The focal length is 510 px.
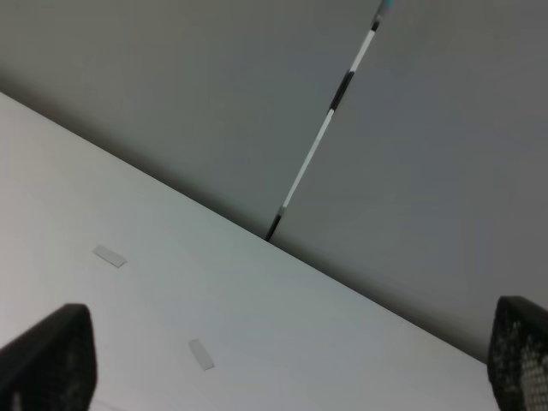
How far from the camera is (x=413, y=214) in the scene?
1.902 ft

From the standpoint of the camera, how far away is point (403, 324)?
0.568 meters

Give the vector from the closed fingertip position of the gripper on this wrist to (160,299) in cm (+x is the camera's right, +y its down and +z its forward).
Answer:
(-10.9, 5.4, 36.5)

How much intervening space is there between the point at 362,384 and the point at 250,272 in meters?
0.156

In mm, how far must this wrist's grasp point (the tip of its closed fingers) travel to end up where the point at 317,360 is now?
398

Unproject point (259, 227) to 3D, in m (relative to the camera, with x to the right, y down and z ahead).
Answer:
(-0.017, 0.023, 0.646)

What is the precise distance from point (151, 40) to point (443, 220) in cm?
37.1

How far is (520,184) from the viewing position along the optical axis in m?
0.530

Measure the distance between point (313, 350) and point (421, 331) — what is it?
5.51 inches

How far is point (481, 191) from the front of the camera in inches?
21.45

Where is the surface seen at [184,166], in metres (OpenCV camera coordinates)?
(-0.106, -0.051, 0.626)

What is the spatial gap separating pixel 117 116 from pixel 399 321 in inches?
15.73

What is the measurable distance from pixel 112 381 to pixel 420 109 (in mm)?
379

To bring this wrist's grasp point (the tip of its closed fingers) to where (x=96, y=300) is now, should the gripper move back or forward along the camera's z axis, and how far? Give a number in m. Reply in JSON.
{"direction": "forward", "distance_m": 0.341}

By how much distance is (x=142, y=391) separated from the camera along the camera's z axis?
41.9 centimetres

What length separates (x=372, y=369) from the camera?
513 millimetres

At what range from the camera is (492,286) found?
602mm

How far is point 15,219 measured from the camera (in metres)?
0.492

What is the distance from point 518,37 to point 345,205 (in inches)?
9.55

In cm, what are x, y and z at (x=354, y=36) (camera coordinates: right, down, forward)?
(7.8, -16.5, 49.7)

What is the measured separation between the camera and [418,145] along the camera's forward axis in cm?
54.0

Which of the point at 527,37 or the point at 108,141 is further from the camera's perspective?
the point at 108,141

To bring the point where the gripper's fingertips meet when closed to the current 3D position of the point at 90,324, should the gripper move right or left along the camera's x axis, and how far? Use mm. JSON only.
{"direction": "left", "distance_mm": 46}
